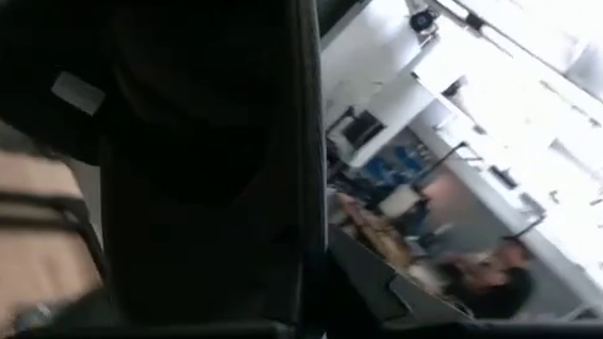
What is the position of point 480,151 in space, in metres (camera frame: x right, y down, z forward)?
(1.086, -0.108, 2.490)

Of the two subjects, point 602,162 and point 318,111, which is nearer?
point 318,111

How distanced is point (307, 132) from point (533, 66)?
189.2cm

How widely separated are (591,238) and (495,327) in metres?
2.65

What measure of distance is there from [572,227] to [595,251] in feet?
0.50

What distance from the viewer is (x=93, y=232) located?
0.72 m

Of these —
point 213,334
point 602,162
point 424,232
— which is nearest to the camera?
point 213,334

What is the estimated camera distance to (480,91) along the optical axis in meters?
2.46

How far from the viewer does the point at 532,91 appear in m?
2.18

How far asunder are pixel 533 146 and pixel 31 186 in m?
2.40

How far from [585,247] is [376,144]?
1373 mm

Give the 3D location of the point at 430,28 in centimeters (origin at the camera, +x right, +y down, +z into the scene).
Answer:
(84.8, -93.2, 268.7)

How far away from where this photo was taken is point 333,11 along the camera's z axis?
3.14 m

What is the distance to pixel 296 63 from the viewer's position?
0.10 metres

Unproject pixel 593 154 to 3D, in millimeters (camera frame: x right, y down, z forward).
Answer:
(1398, -73, 1989)

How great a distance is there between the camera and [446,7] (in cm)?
191.5

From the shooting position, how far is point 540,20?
192.2cm

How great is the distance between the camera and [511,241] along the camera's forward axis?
2.48 metres

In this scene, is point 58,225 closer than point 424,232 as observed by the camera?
Yes

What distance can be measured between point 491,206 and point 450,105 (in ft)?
2.28

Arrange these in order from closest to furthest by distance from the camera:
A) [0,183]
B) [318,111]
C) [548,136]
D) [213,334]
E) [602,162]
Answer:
[213,334]
[318,111]
[0,183]
[602,162]
[548,136]

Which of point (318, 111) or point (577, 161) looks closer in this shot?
point (318, 111)

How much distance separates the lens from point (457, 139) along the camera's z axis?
263.6 cm
